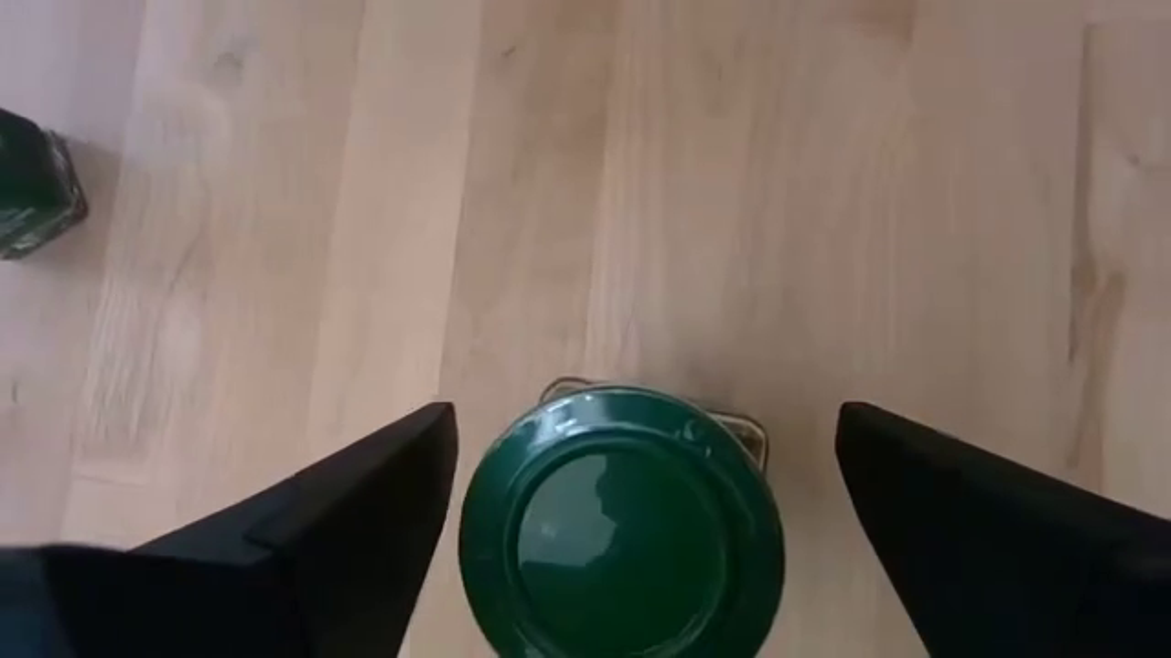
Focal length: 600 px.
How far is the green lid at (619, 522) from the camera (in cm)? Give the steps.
True span ≈ 4.3 cm
Edge pixels: (461, 522), (778, 522)
Span in pixels = 778 − 461 = 317 px
Distance = focal length × true span / span in pixels = 600 × 4.3 / 317 = 8.1 cm
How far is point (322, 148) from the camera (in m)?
0.212
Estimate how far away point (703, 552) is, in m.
0.077
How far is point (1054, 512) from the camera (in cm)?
6.4
